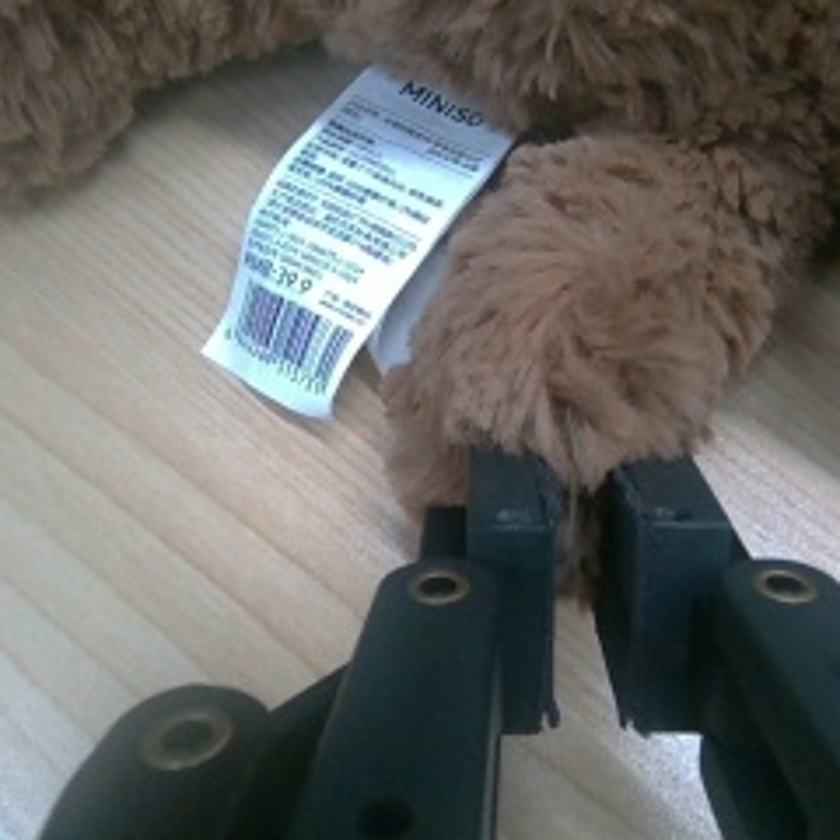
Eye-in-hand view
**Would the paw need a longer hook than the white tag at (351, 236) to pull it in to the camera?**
no

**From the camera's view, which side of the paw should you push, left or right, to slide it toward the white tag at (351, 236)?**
right

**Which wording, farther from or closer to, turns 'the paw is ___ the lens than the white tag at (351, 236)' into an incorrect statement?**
farther from

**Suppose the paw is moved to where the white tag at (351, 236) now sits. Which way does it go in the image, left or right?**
left

